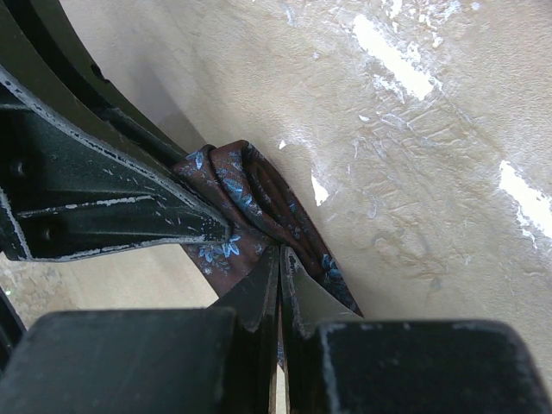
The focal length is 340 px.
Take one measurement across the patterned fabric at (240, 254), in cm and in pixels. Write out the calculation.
True span ≈ 5.6 cm
Opposite edges: (206, 277), (305, 214)
Apparent span = √((305 - 206)² + (277 - 214)²) = 117 px
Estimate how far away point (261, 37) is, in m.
0.160
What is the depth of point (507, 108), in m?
0.122
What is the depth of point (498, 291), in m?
0.132
